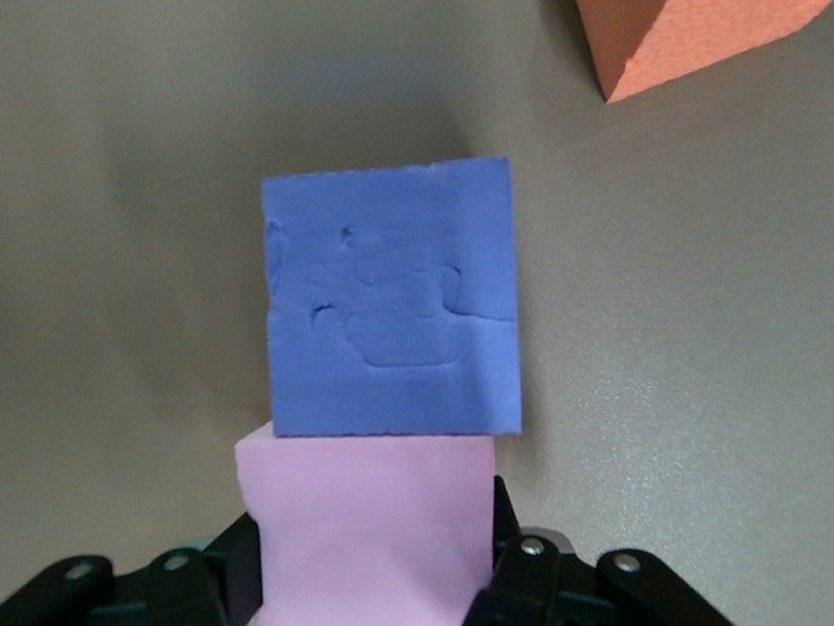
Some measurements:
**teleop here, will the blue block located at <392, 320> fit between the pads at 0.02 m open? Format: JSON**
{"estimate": false}

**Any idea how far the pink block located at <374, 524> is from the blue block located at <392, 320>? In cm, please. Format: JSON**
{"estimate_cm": 4.7}

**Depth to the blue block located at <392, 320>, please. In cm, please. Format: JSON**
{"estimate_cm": 11.2}

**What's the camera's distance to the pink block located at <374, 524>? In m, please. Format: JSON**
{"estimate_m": 0.114}

